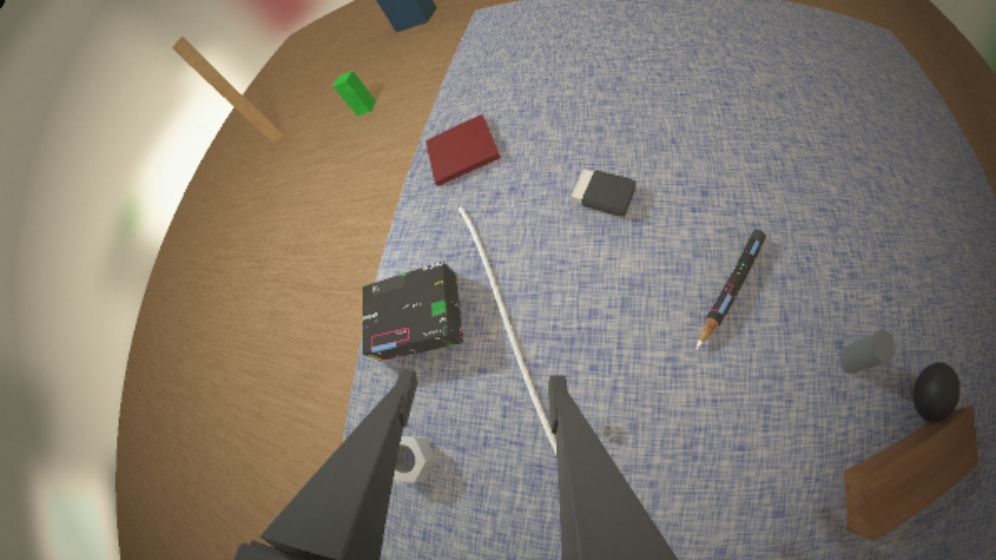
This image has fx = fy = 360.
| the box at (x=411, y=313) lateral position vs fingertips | left by 2.4 inches |
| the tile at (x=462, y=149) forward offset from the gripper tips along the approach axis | 9.9 inches |
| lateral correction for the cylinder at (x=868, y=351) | right by 9.1 inches |
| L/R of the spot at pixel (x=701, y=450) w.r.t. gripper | right |
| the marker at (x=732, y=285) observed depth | 8.3 inches |
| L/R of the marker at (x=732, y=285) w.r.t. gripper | right |
